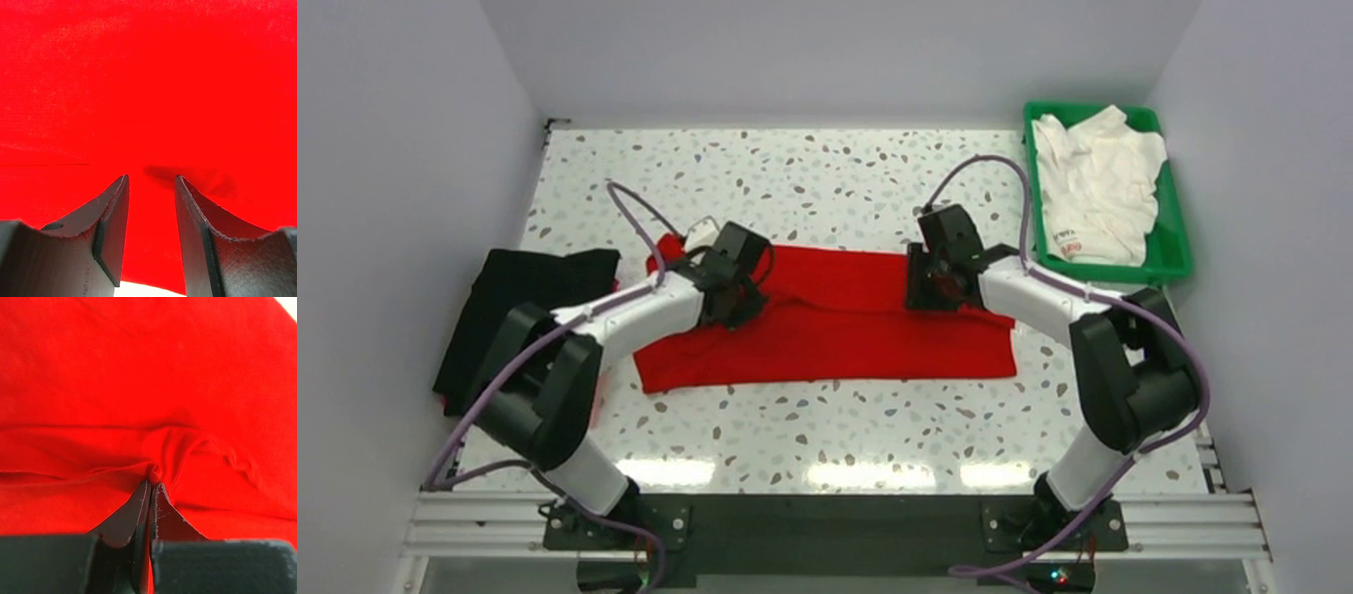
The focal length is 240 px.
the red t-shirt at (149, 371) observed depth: 0.155 m.
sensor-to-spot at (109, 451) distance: 0.160 m.
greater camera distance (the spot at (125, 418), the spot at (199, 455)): The spot at (199, 455).
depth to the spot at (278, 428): 0.192 m.
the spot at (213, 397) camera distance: 0.169 m.
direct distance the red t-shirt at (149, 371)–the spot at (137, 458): 0.058 m.
